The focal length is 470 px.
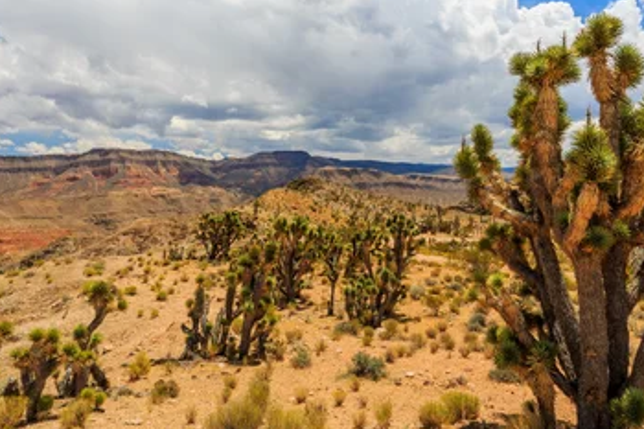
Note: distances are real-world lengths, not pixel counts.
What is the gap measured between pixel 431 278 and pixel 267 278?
17.0 metres

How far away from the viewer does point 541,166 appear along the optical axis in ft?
25.8

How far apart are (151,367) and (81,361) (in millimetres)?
3325

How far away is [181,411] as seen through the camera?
1113 cm

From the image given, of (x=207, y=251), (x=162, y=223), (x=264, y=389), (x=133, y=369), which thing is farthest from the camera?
(x=162, y=223)

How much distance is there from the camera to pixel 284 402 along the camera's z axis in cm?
1175

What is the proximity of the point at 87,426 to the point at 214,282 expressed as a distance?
18872mm

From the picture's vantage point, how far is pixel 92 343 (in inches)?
506

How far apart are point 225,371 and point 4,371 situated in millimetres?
8039

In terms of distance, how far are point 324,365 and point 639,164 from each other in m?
10.8

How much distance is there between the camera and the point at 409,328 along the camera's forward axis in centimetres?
1903

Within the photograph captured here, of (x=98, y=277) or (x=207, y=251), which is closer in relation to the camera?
(x=98, y=277)

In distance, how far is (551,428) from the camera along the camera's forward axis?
27.0 feet

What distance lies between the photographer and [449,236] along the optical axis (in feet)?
205

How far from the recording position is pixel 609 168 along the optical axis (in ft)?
22.1

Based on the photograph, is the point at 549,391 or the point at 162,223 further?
the point at 162,223

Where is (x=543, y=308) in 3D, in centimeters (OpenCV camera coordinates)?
(422, 174, 885)

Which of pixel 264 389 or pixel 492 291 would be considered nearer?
pixel 492 291

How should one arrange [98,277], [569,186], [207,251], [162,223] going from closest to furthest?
[569,186], [98,277], [207,251], [162,223]

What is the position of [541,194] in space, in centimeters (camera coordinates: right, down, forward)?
(394, -37, 811)

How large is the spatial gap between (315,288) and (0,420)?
2092cm

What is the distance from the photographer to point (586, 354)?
26.0 ft

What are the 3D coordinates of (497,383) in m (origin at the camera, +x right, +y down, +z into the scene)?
(4.72, 4.44, 12.76)
